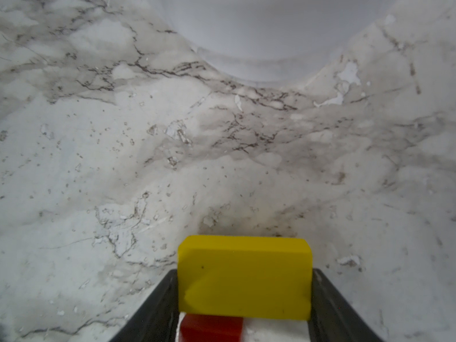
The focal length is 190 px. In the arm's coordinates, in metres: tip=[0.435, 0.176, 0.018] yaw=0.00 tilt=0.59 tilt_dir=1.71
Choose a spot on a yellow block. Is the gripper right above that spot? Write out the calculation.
Yellow block: pixel (244, 276)
Where the gripper would land: (240, 282)
Error right in the image ≈ 0.002 m
Error up in the image ≈ 0.007 m
Image right, in the arm's axes = (cos(yaw), sin(yaw)) = (cos(0.00), sin(0.00)) = (1.000, 0.000)
Image up, in the arm's axes = (-sin(yaw), cos(yaw)) = (0.000, 1.000)
Move = error right × image right + error up × image up = 0.002 × (1.000, 0.000) + 0.007 × (0.000, 1.000) = (0.002, 0.007) m
New position = tip + move = (0.435, 0.176) + (0.002, 0.007) = (0.437, 0.183) m
Distance to move = √(0.002² + 0.007²) = 0.007 m
Lined up (within 0.02 m)? 0.007 < 0.02, so yes
